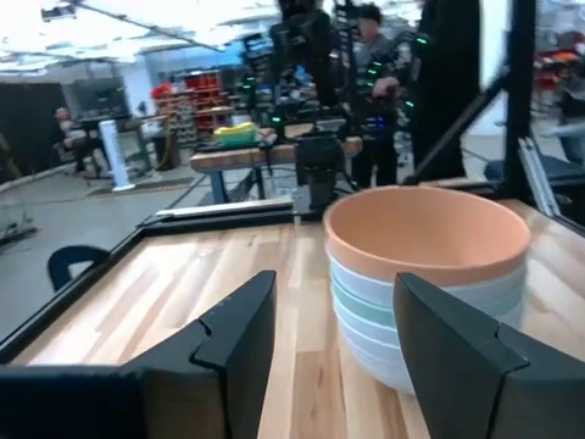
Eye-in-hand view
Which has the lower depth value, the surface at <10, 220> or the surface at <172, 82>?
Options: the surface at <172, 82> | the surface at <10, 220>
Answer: the surface at <10, 220>
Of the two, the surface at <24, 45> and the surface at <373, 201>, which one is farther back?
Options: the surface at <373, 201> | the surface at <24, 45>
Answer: the surface at <24, 45>
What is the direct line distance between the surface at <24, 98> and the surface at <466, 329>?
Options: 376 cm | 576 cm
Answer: 576 cm
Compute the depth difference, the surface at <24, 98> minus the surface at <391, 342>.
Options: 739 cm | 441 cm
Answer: 441 cm
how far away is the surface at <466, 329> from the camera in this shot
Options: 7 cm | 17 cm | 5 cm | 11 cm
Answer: 7 cm
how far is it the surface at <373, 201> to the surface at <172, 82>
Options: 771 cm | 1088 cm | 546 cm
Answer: 546 cm
